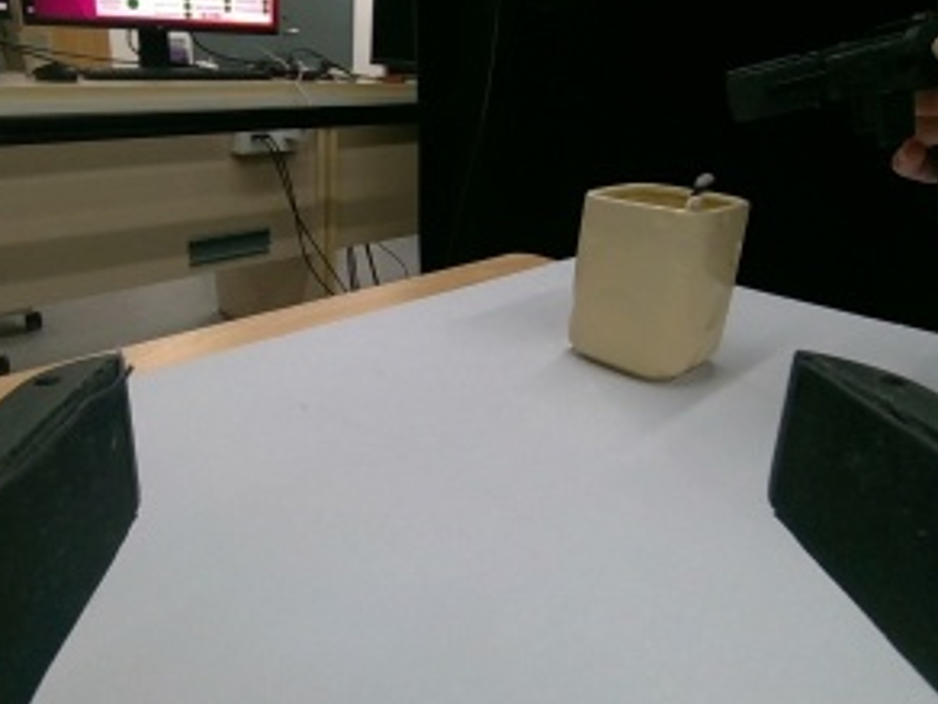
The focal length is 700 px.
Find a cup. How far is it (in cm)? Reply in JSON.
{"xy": [663, 233], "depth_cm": 40.1}
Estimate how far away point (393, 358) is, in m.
0.466
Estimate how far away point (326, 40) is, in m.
3.281
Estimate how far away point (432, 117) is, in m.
1.515
